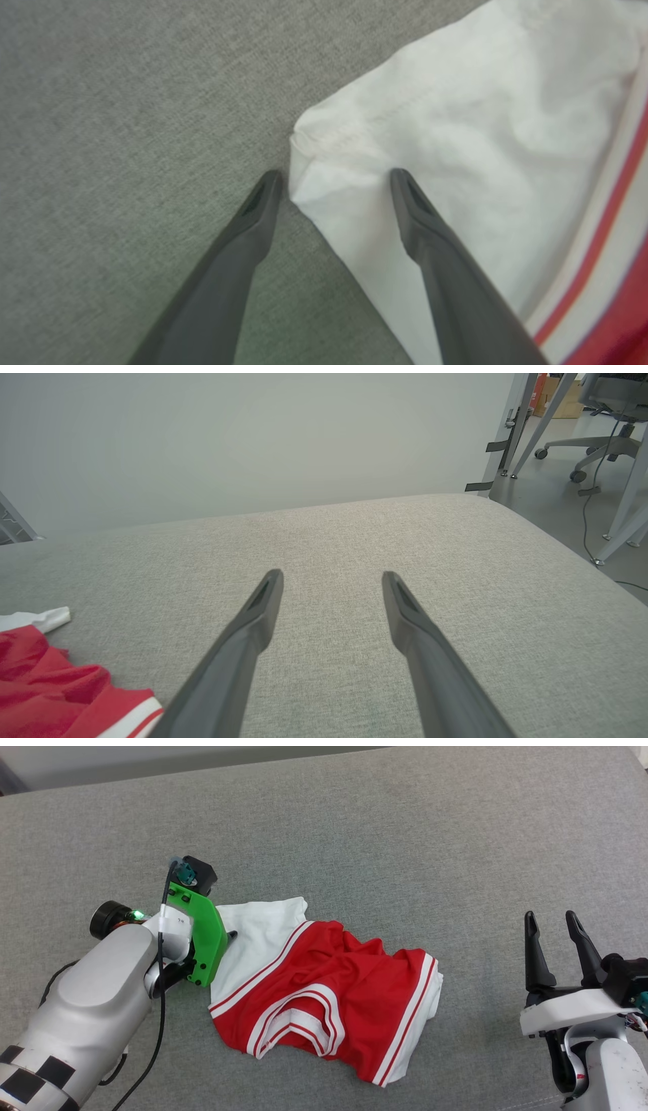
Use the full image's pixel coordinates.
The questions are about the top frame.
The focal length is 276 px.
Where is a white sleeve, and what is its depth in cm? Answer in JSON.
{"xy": [451, 129], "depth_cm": 9.3}
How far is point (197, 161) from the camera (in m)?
0.090
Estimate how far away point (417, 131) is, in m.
0.092
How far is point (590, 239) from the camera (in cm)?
9.7
